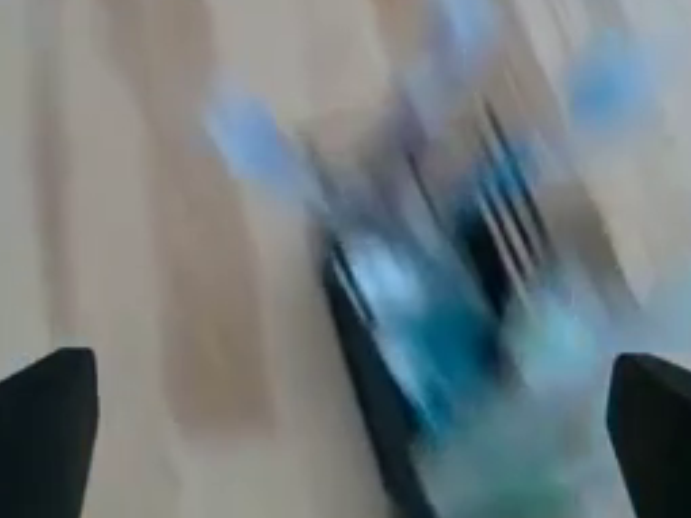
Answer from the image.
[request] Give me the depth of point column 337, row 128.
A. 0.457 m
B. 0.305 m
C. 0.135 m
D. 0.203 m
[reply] A
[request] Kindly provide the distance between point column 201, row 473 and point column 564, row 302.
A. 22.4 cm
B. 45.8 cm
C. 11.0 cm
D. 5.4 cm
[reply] A
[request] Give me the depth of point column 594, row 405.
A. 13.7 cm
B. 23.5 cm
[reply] B
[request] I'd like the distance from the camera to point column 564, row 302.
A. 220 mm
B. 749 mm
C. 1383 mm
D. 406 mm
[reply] A
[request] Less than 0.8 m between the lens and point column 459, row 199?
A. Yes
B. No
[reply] A
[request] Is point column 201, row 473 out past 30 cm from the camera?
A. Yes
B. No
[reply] A
